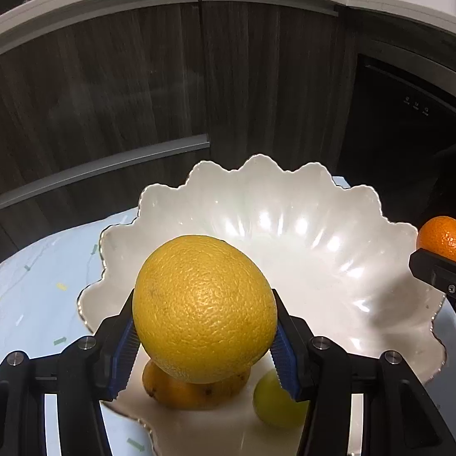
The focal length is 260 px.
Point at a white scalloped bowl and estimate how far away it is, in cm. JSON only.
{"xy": [323, 243], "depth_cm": 24.5}
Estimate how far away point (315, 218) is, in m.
0.249
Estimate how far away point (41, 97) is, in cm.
37.5
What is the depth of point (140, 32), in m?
0.358
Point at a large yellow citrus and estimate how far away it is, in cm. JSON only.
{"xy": [205, 316], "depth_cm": 6.9}
